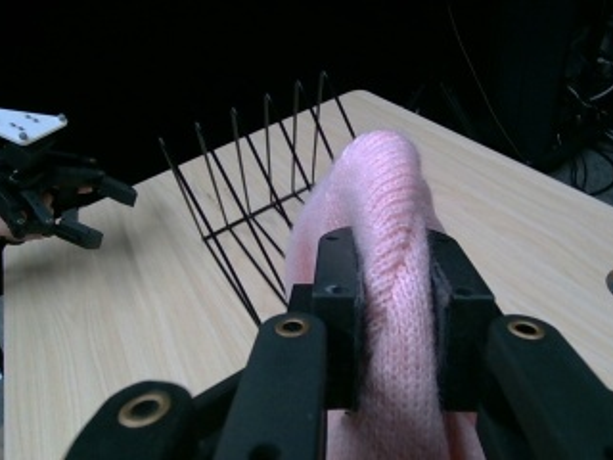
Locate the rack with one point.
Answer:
[265, 183]

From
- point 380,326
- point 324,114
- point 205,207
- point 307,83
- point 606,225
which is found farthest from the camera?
point 307,83

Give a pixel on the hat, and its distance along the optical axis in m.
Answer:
(387,219), 0.088 m

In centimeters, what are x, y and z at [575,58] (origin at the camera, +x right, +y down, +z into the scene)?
(90.1, -57.6, 131.3)

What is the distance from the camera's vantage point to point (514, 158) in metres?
1.513

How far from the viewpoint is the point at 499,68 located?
1.373 metres

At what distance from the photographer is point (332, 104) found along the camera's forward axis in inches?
28.68

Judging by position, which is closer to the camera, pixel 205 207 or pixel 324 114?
pixel 205 207

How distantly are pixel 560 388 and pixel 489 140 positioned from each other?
1702mm

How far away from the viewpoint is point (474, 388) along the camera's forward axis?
0.074 metres

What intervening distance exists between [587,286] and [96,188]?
1.739ft

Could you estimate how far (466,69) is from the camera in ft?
4.855

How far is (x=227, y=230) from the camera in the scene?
522mm

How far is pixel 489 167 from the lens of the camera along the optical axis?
51.3 cm

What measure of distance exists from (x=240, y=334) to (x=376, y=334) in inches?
13.41

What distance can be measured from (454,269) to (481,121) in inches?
65.46

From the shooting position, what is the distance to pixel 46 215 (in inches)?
17.04

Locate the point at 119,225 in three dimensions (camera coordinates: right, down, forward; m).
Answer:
(-0.248, -0.006, 0.580)

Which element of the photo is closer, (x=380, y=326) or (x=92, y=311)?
(x=380, y=326)
